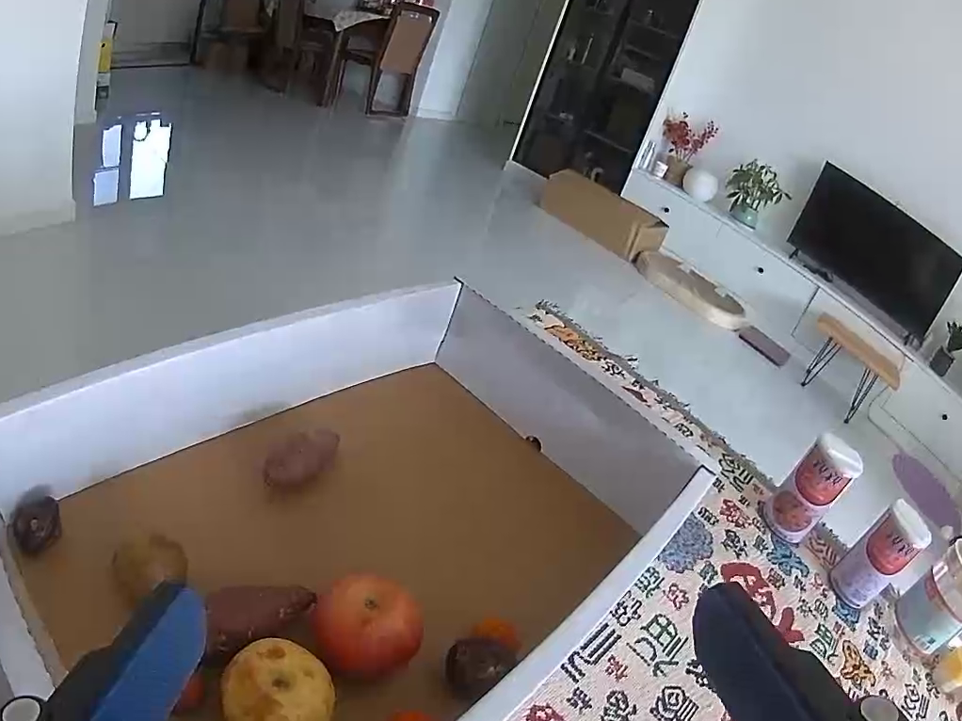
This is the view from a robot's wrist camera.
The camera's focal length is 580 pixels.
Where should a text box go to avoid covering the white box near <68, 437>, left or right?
right
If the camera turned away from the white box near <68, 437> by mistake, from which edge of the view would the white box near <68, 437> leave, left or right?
left
